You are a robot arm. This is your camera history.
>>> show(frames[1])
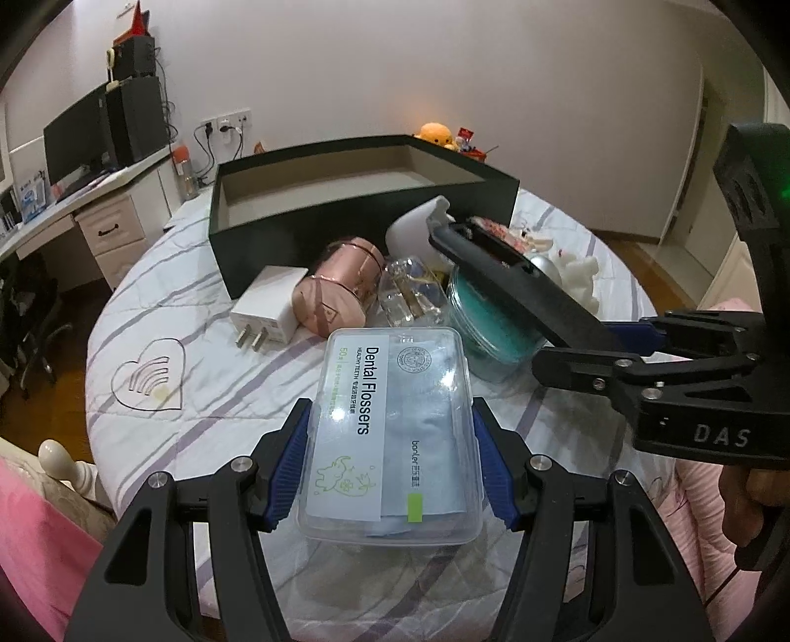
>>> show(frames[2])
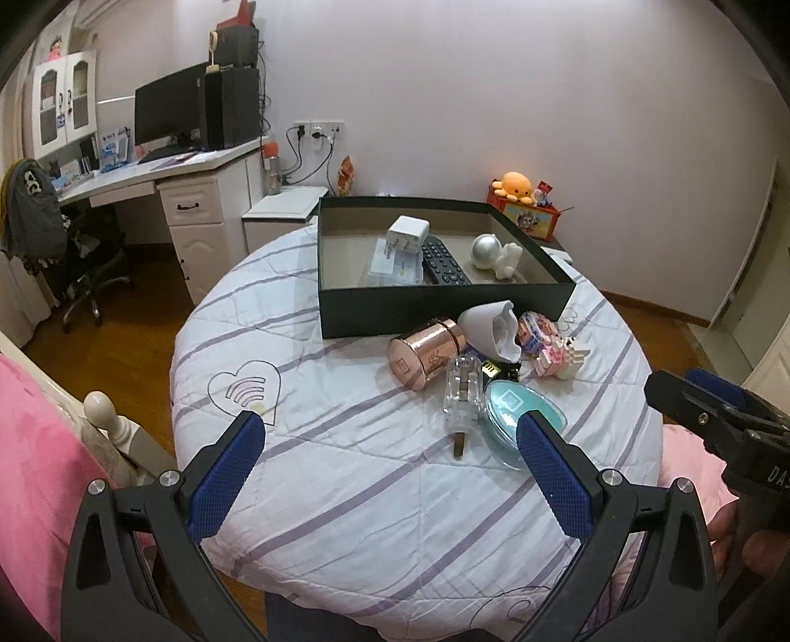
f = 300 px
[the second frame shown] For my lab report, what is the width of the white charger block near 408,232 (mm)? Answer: 45 millimetres.
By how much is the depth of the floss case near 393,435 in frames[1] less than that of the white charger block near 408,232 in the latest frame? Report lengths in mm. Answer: 236 millimetres.
